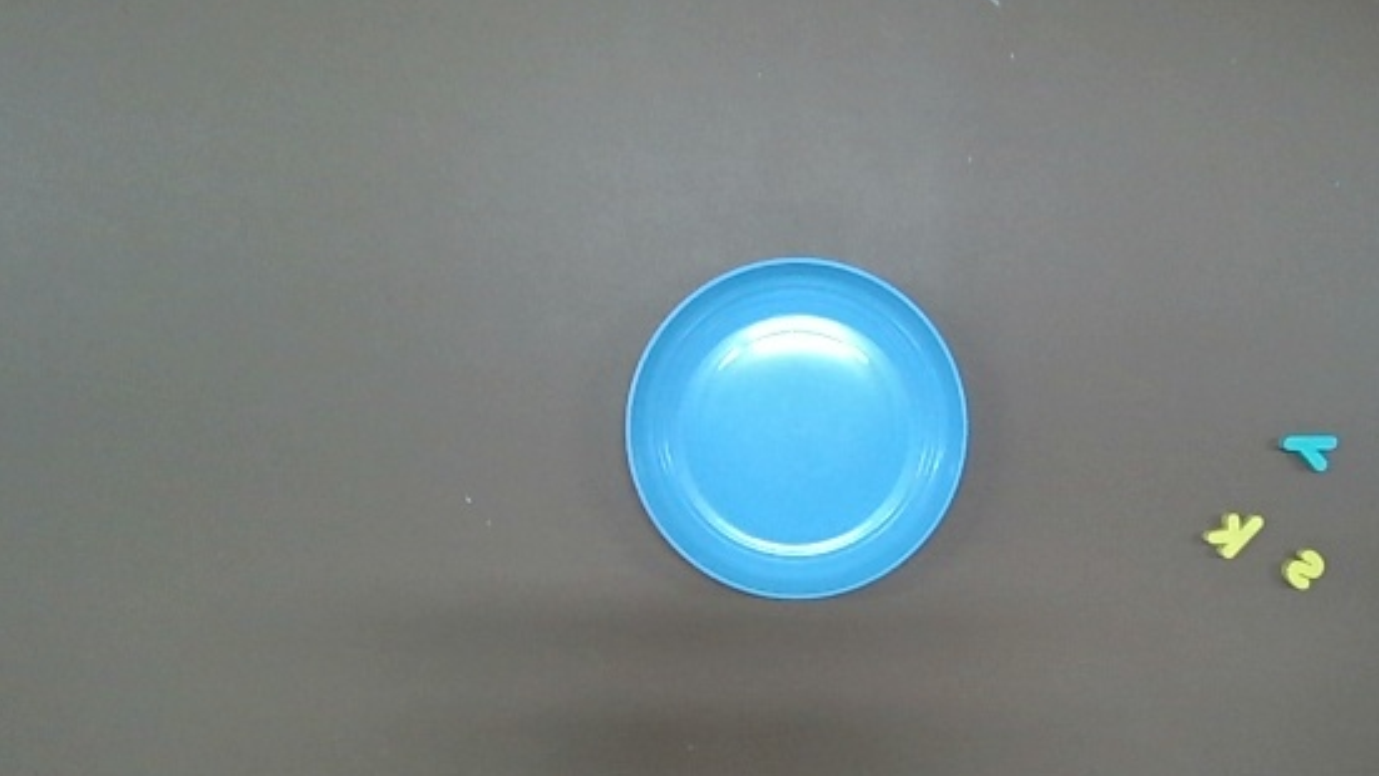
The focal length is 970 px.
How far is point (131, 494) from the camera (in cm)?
56.5
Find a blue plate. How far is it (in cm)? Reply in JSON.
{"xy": [794, 409], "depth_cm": 57.7}
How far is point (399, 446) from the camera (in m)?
0.572
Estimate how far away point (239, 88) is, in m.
0.549
